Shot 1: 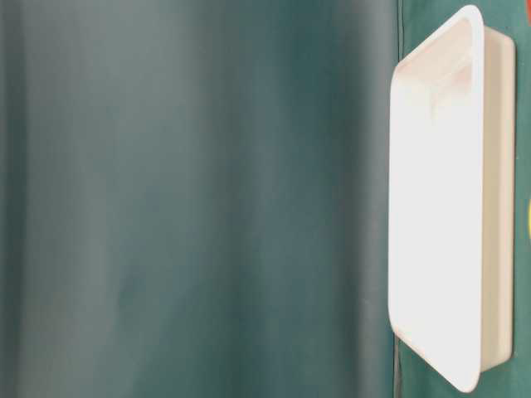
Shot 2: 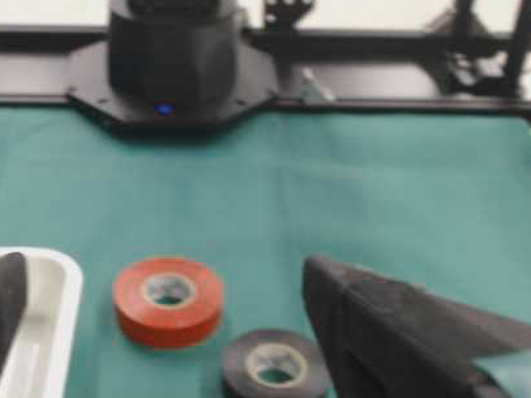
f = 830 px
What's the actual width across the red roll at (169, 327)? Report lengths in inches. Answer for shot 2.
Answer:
It's about 2.9 in across.
